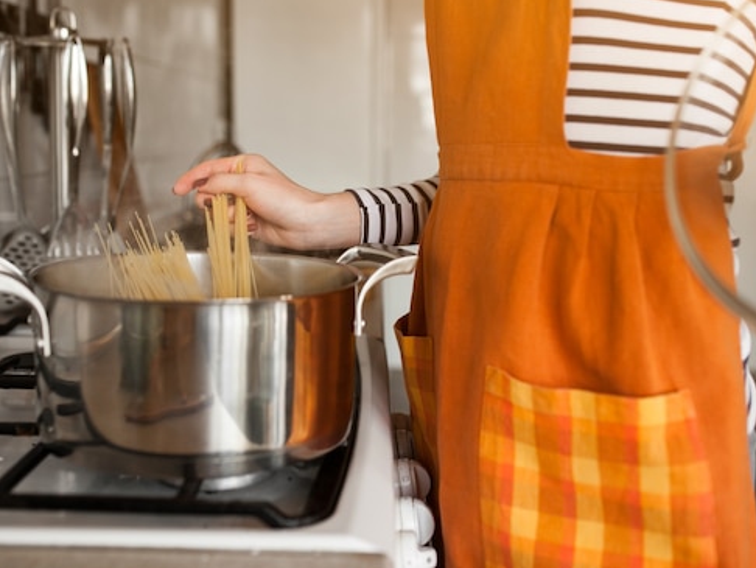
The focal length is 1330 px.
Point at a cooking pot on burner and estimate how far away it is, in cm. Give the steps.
Position in the image: (196, 363)
Opposite edges: (38, 363), (355, 363)
Apparent span = 355 − 38 = 317 px
Actual span ≈ 22.1 cm
Depth = focal length × actual span / apparent span = 1330 × 22.1 / 317 = 92.7 cm
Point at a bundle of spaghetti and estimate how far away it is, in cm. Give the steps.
Position in the image: (223, 251)
Opposite edges: (234, 296), (238, 161)
Apparent span = √((238 − 234)² + (296 − 161)²) = 135 px
Actual span ≈ 11.4 cm
Depth = focal length × actual span / apparent span = 1330 × 11.4 / 135 = 112.3 cm
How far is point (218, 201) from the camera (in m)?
1.16
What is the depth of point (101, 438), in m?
0.93
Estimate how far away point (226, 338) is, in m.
0.92
